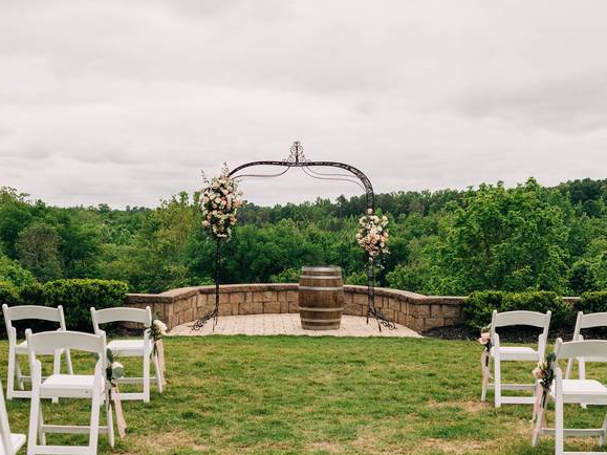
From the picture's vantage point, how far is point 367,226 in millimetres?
12411

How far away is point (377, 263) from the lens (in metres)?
12.7

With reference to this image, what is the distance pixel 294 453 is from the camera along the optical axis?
4698 mm

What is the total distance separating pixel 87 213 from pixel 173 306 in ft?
150

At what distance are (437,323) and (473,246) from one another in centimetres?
1233

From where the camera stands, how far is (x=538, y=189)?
80.5ft

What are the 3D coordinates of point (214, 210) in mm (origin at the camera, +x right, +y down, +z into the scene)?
(-1746, -329, 12158)

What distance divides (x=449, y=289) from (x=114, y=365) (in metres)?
20.4

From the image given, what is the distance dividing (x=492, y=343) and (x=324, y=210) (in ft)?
174

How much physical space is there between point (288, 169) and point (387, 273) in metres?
27.5

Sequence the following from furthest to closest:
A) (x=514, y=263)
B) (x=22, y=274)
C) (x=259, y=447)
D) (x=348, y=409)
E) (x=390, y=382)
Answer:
(x=22, y=274) > (x=514, y=263) > (x=390, y=382) > (x=348, y=409) > (x=259, y=447)

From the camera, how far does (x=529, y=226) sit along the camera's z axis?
70.1ft

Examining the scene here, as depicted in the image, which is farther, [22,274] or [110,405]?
[22,274]

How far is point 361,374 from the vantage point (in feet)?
24.8

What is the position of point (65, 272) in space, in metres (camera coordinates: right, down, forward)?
(-15.67, 2.99, 40.91)

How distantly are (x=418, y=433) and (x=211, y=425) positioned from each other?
187 cm

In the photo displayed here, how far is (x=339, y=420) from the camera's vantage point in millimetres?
5602

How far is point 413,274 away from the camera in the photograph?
36.8 metres

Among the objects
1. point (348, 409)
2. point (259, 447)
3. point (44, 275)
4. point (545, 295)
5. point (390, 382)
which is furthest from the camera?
point (44, 275)

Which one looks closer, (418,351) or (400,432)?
(400,432)

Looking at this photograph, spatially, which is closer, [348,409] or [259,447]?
[259,447]

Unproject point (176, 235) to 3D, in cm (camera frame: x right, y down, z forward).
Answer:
(-805, 54, 3930)

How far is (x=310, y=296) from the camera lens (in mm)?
11653
